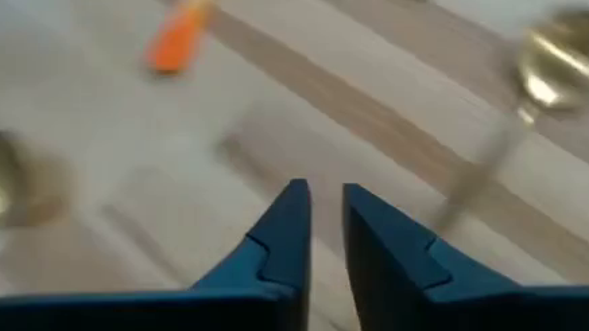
lateral move to align with the gold spoon near (572,65) (cm; positive means right) ... 10.4
remaining stroke from the gripper tips to the gold spoon near (572,65) (cm) ... 8.0
up/down move to align with the gold spoon near (572,65) (tool frame) (cm; count down as positive) ... -1.6
